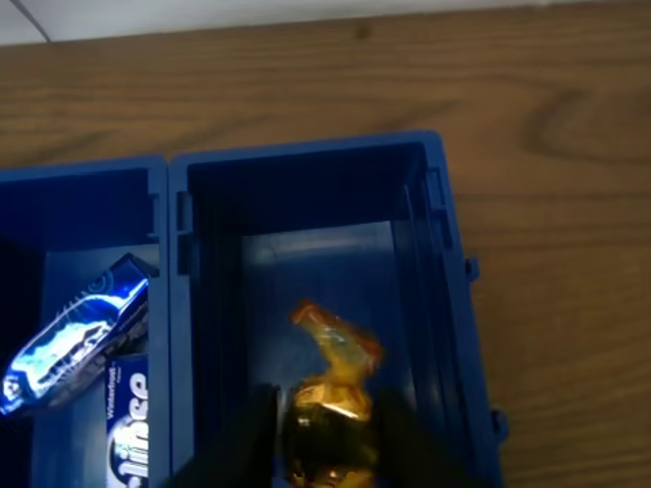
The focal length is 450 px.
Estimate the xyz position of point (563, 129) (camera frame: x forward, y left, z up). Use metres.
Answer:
(0.253, -0.138, 0.066)

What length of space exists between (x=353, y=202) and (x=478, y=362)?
0.096 m

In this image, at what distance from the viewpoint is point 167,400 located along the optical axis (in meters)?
0.134

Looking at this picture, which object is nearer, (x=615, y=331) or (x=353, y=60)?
(x=615, y=331)

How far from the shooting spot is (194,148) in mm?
250

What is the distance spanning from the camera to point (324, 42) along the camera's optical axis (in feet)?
0.884

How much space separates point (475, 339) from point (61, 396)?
17.1cm

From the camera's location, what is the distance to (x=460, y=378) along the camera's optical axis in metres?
0.139

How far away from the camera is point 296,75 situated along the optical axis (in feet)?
0.862

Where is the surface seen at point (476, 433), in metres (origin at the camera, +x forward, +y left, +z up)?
(0.132, -0.046, -0.057)

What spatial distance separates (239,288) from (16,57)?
0.660 feet

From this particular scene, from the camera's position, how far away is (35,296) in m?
0.213

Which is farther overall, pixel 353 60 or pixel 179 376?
pixel 353 60

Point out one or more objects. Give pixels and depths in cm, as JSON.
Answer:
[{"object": "gold-wrapped candy", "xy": [332, 397], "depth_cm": 8.4}]

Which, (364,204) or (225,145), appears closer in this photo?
(364,204)

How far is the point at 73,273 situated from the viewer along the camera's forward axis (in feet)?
0.727

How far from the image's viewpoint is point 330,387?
8.6 cm

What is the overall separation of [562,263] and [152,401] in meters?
0.205
